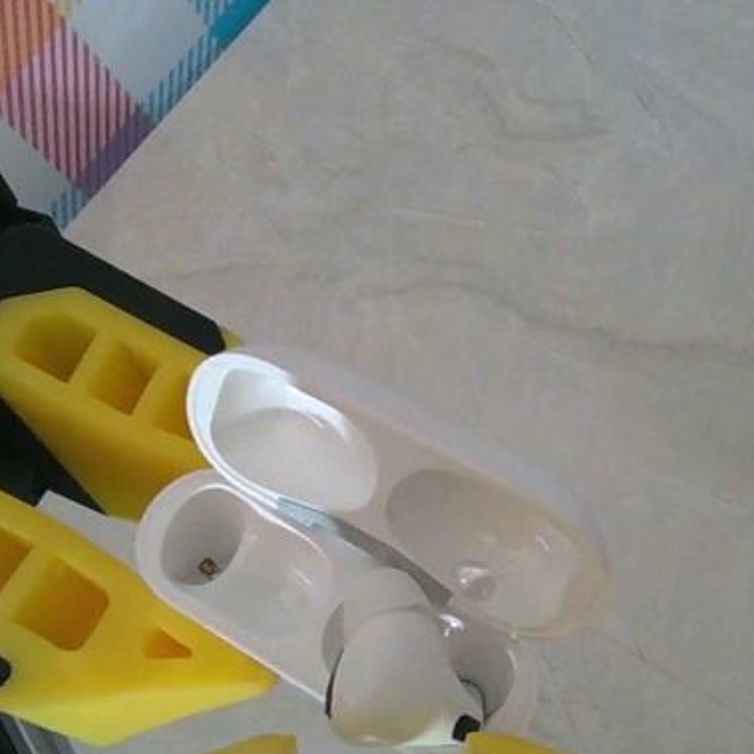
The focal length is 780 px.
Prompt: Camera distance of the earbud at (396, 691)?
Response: Maybe 97 millimeters.

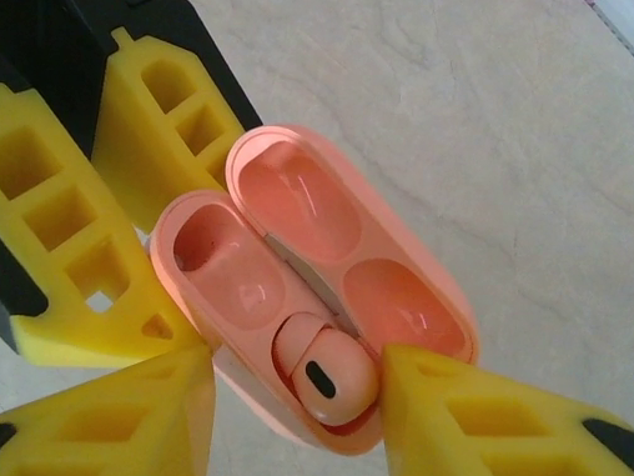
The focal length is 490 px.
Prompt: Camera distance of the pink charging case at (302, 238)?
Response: Maybe 97 millimeters.

